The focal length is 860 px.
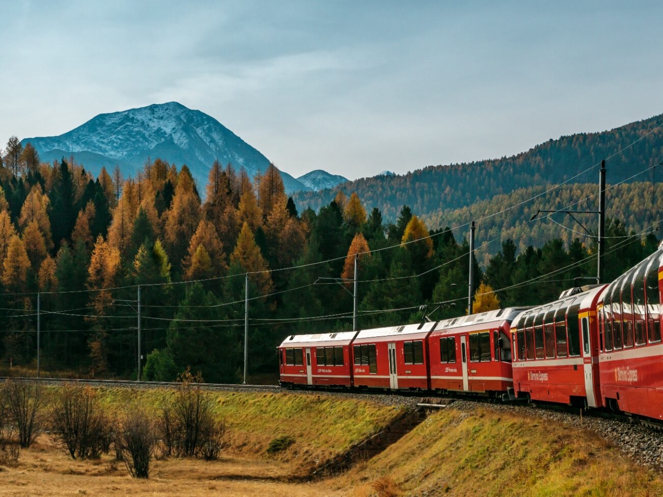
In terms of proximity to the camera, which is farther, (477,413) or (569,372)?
(477,413)

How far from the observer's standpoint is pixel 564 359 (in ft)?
85.5

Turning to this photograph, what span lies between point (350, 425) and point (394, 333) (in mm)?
5113

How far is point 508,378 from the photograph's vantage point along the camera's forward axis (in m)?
32.9

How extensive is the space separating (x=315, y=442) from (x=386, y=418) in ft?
18.3

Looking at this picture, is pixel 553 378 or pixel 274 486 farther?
pixel 274 486

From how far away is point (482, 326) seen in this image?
34.1 metres

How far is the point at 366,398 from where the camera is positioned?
4477 cm

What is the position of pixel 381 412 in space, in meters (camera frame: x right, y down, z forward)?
(2.38, 7.84, 40.87)

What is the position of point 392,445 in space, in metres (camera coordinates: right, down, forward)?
(2.67, 8.69, 37.68)

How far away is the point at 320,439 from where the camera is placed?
44.0m

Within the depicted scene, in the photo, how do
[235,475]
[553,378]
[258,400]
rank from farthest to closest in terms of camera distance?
[258,400], [235,475], [553,378]

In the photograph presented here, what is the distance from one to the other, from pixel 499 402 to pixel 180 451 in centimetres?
2182

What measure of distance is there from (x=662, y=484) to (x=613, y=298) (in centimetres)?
822

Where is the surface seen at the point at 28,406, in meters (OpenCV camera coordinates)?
(-19.12, 9.97, 53.83)

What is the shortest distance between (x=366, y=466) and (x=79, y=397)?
19593 millimetres

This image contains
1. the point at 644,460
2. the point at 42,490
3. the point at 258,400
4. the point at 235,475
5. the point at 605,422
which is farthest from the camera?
the point at 258,400

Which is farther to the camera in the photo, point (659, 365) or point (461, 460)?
point (461, 460)

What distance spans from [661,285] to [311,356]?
38.8 meters

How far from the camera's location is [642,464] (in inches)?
623

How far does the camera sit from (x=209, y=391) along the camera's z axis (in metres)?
61.9

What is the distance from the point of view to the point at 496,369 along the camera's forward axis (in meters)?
33.5

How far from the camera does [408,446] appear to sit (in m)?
35.0
